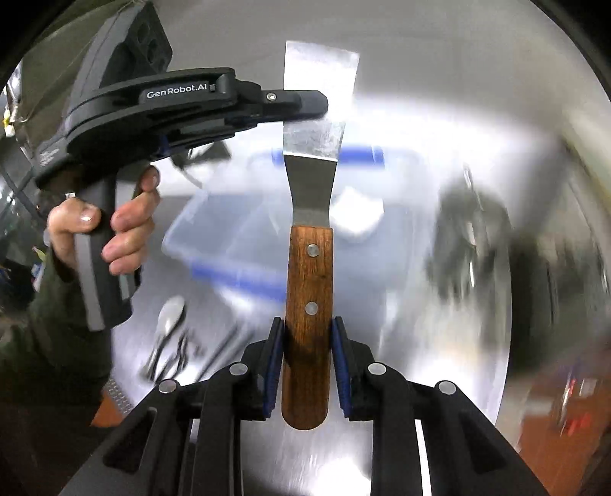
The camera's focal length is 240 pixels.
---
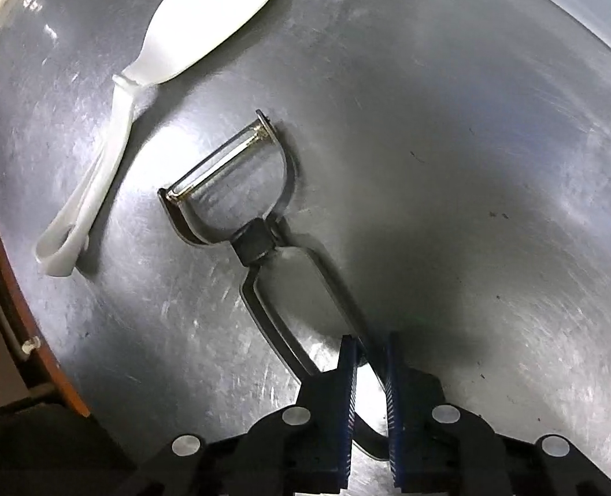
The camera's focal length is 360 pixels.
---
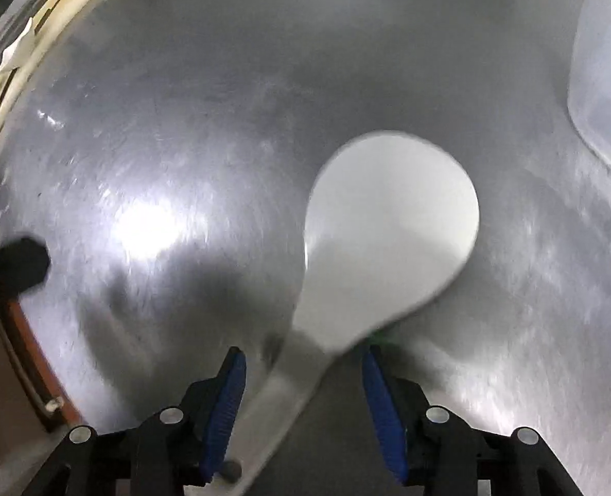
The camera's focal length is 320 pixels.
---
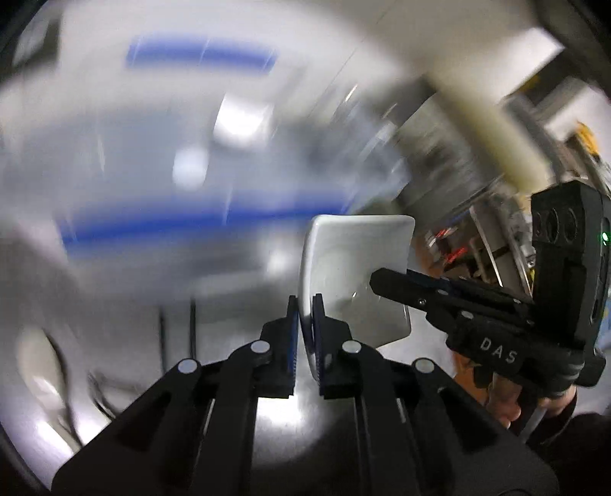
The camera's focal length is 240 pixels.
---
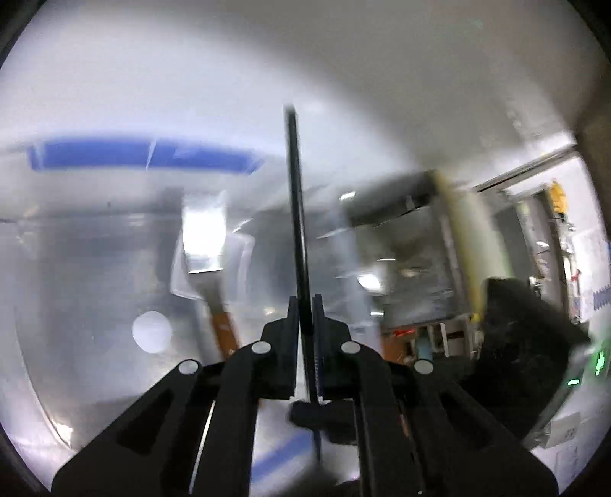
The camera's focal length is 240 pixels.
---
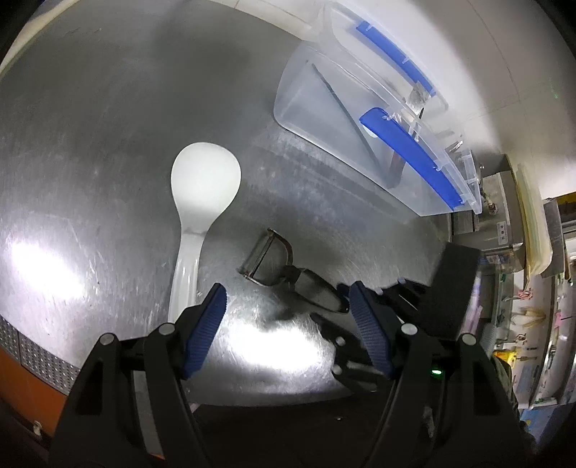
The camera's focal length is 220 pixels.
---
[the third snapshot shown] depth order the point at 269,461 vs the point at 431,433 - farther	The point at 269,461.
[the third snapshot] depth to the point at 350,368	122 millimeters.
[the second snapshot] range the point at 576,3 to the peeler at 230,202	176 millimeters.
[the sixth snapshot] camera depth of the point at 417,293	190 millimeters.
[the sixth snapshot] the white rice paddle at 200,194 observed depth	190 millimeters.
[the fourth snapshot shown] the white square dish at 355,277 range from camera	168 millimeters.
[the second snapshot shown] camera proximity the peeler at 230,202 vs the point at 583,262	The point at 583,262.
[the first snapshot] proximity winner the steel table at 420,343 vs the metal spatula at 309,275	The metal spatula.
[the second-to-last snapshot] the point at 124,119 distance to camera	110 millimeters.
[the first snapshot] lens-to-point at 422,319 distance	270 millimeters.
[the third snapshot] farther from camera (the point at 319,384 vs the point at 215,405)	The point at 319,384.
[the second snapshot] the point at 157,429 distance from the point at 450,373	136 millimeters.
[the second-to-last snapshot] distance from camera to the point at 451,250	354 millimeters.
